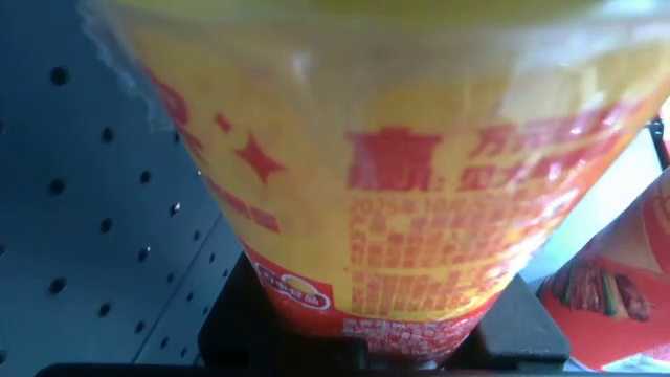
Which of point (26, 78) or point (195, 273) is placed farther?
point (195, 273)

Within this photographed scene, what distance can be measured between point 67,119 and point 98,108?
1.1cm

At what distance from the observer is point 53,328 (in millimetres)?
118

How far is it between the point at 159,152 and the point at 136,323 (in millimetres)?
78

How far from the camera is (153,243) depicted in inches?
6.06

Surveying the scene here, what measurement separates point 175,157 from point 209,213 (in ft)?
0.140

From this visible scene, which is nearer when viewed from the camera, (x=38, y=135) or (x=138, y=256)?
(x=38, y=135)

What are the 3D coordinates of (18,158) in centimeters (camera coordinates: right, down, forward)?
(-9.1, -1.1, 9.8)

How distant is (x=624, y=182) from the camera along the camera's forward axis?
0.911 ft

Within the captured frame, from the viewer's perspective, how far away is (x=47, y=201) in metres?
0.108

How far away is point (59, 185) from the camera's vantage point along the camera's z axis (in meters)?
0.110

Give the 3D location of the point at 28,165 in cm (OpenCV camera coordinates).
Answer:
(-9.1, -0.9, 10.1)

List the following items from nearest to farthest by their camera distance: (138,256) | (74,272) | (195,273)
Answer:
(74,272) → (138,256) → (195,273)

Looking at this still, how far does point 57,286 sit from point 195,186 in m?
0.070

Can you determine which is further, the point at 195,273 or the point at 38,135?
the point at 195,273

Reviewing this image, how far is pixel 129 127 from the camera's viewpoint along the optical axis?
13.1cm

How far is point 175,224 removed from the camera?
0.165 m

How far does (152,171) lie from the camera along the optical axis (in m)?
0.145

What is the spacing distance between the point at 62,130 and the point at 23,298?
5.4cm

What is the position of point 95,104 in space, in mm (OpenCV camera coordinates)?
(-82, -31, 117)

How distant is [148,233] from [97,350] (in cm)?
4.9

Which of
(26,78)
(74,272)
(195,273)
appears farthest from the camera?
(195,273)

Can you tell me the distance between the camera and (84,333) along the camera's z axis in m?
0.130
